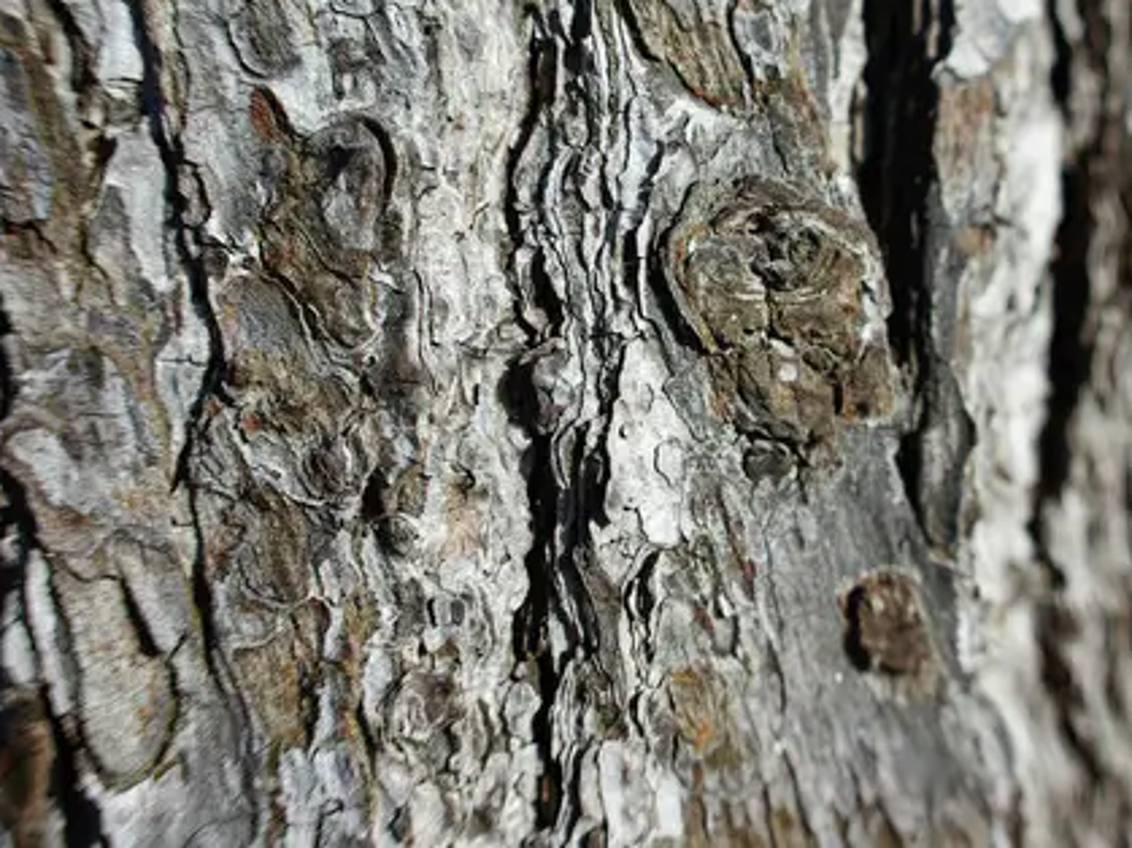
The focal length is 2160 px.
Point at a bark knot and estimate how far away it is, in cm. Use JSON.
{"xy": [782, 314], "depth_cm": 41.7}
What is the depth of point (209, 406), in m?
0.40
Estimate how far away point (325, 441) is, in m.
0.40
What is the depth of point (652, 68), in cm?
40.4
